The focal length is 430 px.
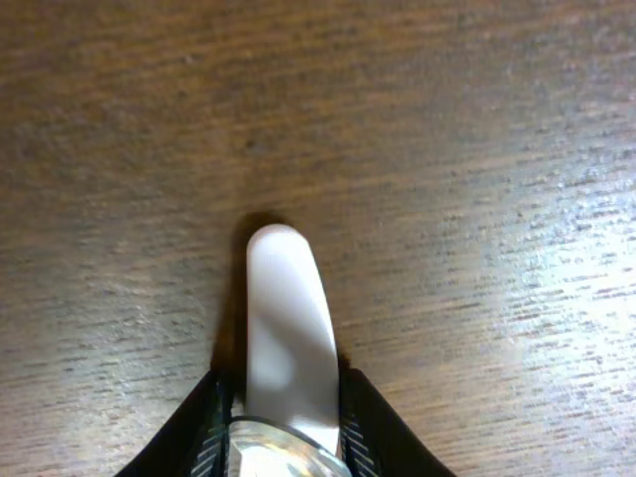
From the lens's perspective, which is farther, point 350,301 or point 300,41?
point 350,301

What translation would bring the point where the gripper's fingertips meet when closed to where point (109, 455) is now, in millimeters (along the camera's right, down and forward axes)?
(-45, 20, 8)

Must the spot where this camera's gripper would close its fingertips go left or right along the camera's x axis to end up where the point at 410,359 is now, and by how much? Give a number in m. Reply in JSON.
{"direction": "right", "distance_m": 0.028}

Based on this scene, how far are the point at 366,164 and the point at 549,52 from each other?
0.035 metres

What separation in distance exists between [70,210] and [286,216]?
0.040 metres

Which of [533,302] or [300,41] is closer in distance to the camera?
[300,41]

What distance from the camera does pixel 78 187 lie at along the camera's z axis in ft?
0.243

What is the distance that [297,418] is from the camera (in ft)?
0.294

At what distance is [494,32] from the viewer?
0.071m

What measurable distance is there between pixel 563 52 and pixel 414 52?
0.025m

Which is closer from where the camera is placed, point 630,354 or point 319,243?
point 319,243

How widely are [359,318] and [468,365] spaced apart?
2.9 centimetres

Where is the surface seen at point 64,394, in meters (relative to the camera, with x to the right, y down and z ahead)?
(-0.058, 0.035, 0.093)

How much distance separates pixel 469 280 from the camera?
0.091 metres

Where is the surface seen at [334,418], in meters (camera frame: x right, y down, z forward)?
(0.003, 0.038, 0.090)

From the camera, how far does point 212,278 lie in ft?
0.278

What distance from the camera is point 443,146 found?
0.078 meters

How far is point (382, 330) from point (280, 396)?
2.6 cm

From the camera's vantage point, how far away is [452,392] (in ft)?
0.342

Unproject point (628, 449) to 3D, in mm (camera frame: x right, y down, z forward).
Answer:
(83, 57, 120)

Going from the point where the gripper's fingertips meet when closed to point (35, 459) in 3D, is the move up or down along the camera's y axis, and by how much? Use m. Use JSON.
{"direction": "down", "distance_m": 0.021}

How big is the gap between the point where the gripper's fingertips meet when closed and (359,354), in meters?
0.019

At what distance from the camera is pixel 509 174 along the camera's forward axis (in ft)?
0.268

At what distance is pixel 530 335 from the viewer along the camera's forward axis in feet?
0.324
